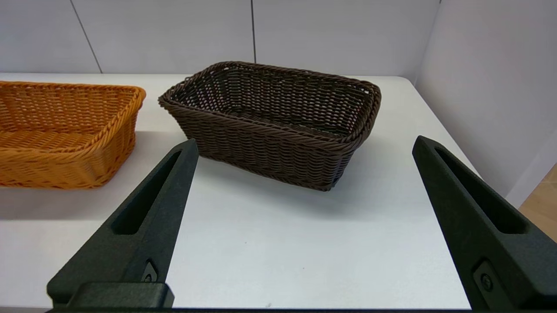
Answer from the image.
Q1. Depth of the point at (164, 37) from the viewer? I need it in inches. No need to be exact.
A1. Roughly 25 inches.

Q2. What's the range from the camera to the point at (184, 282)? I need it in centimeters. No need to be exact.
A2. Roughly 28 centimeters.

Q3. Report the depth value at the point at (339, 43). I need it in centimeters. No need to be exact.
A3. Roughly 62 centimeters.

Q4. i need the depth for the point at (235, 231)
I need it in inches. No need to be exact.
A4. Roughly 13 inches.

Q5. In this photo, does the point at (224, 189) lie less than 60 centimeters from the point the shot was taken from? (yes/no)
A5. Yes.

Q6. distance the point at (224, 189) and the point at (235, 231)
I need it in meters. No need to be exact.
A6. Roughly 0.07 meters.

